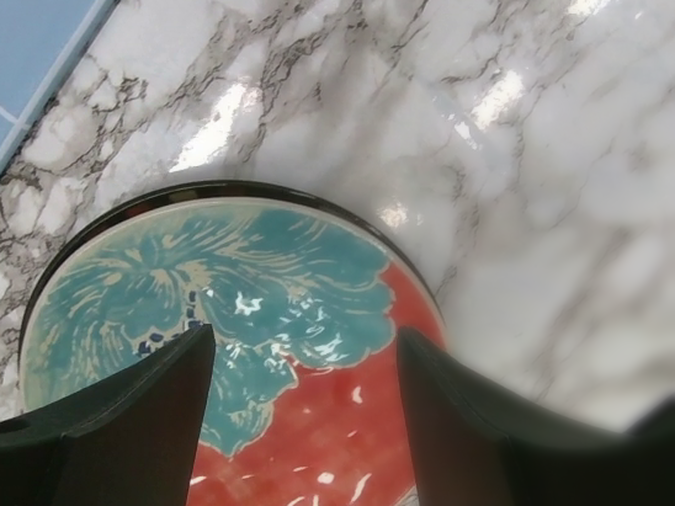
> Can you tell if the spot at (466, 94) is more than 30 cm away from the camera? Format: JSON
{"estimate": false}
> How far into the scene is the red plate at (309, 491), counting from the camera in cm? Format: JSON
{"estimate_cm": 27}
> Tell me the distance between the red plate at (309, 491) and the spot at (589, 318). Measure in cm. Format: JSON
{"estimate_cm": 19}
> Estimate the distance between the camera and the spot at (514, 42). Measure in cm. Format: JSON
{"estimate_cm": 23}
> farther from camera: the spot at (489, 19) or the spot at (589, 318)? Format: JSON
{"estimate": "spot at (589, 318)"}
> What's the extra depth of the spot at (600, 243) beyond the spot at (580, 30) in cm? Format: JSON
{"estimate_cm": 4}
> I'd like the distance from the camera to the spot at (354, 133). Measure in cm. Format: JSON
{"estimate_cm": 24}
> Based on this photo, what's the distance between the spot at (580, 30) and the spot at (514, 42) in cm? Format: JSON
{"estimate_cm": 3}
